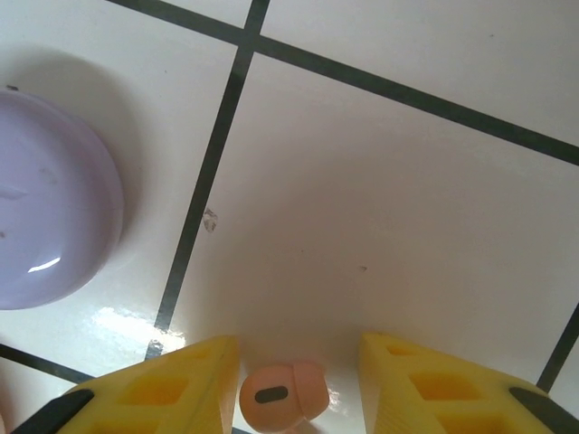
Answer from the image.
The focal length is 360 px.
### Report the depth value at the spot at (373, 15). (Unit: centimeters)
approximately 8.1 cm

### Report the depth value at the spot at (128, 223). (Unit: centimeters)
approximately 9.2 cm

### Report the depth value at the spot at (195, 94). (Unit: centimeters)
approximately 8.6 cm

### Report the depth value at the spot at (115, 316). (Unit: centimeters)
approximately 9.6 cm

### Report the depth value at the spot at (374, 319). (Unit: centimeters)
approximately 9.2 cm

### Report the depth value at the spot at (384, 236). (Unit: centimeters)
approximately 8.8 cm

